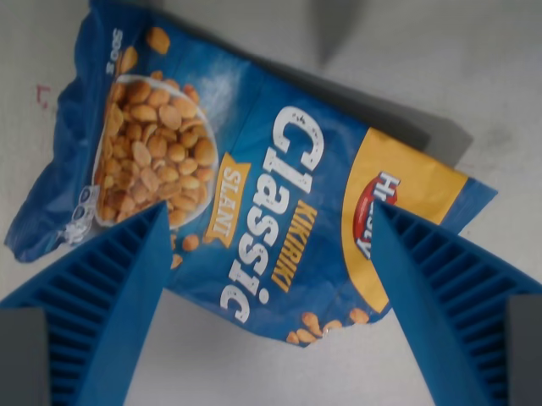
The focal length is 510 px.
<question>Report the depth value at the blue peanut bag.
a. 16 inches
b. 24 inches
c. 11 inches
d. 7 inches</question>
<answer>c</answer>
